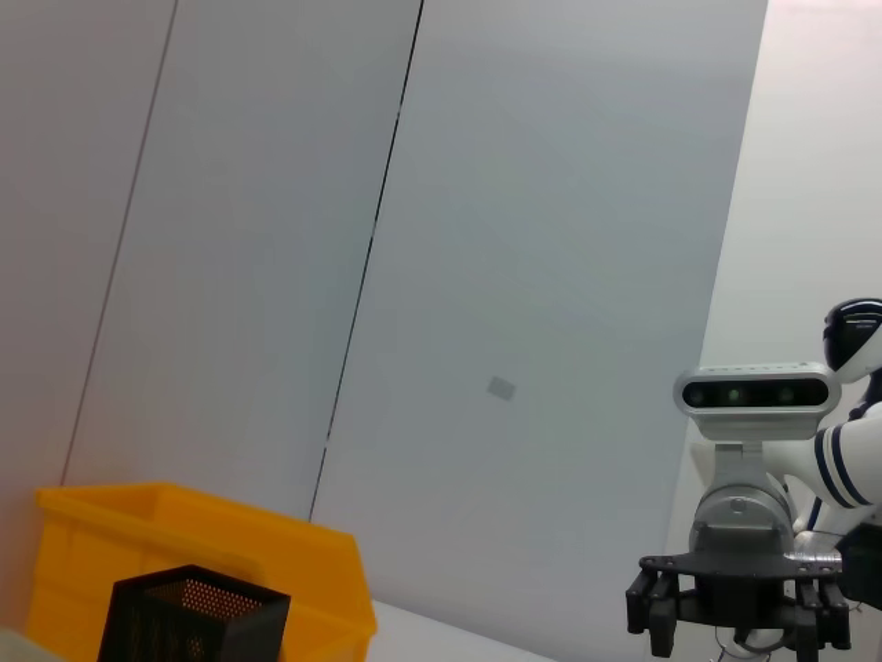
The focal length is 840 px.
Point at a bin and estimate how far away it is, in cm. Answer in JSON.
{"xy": [208, 545], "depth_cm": 53.3}
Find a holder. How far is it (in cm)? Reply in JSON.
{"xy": [195, 613], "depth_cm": 43.4}
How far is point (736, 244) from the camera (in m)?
2.446
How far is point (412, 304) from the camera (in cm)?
97.7
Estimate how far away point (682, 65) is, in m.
0.921
